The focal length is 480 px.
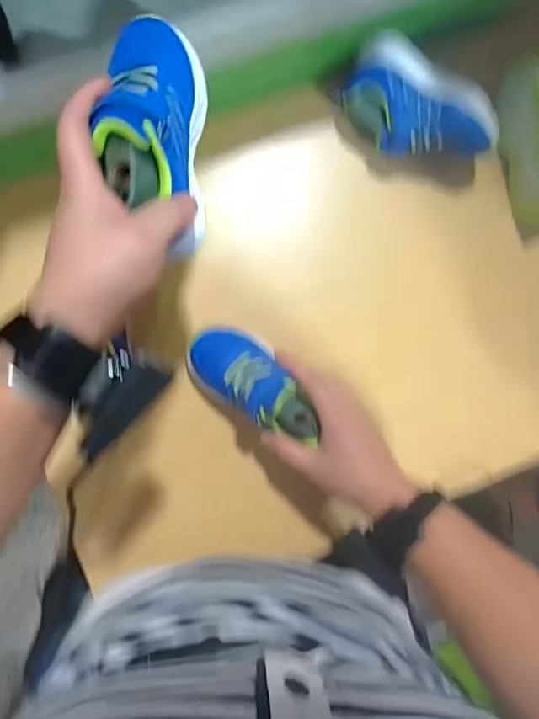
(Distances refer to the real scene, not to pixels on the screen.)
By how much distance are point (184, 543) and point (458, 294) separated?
40.4cm

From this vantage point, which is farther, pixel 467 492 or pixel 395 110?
pixel 467 492

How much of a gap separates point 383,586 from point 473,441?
0.658 feet

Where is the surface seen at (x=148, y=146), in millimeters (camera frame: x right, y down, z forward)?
(-75, -131, 300)

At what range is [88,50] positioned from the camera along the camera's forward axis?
1.300ft

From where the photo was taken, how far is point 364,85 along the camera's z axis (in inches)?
18.83

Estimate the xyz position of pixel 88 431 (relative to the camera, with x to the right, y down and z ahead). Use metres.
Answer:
(-0.110, 0.044, 0.295)

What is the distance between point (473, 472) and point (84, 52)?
0.547 metres

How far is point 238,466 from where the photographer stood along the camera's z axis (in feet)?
1.702

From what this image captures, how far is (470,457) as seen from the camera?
1.764ft

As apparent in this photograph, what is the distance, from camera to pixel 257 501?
51.6 cm

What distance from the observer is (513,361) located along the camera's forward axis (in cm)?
55.4

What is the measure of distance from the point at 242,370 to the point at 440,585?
0.783 feet

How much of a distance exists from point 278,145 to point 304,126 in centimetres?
3.3

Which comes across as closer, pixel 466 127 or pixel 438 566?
pixel 438 566

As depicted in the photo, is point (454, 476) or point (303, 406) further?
point (454, 476)

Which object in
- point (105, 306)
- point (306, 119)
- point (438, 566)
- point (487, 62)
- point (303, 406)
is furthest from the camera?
point (487, 62)

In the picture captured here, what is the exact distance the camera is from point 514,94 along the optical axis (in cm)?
50.5

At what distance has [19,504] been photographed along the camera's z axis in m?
0.273

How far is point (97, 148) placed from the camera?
0.983 ft

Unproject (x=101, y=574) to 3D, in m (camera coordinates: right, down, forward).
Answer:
(-0.165, 0.211, 0.475)

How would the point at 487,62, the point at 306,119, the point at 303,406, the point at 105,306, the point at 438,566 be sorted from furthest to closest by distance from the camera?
the point at 487,62, the point at 306,119, the point at 303,406, the point at 438,566, the point at 105,306

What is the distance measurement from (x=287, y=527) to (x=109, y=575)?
183mm
